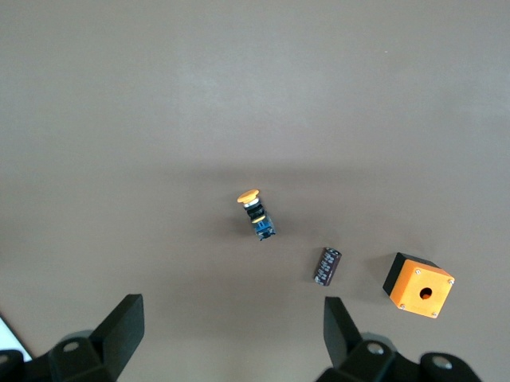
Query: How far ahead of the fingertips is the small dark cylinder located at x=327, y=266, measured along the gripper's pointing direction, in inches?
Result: 13.8 in forward.
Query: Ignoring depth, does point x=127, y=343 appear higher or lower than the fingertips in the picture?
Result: Point x=127, y=343 is lower in the picture.
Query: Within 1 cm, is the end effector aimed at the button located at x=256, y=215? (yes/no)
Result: no
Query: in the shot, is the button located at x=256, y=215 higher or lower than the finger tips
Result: The button located at x=256, y=215 is higher in the shot.
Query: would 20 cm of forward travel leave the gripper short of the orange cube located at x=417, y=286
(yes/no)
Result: yes
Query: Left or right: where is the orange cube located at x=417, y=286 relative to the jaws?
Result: Right, judging by the image.
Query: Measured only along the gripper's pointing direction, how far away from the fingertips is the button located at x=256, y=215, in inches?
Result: 13.3 in from the fingertips.
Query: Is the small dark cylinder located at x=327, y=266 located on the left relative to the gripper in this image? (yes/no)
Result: no
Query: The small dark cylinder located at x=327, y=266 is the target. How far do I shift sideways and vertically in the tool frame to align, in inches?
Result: It's 5.3 in right and 4.3 in down.
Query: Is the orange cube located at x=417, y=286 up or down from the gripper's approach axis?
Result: The gripper should go down.
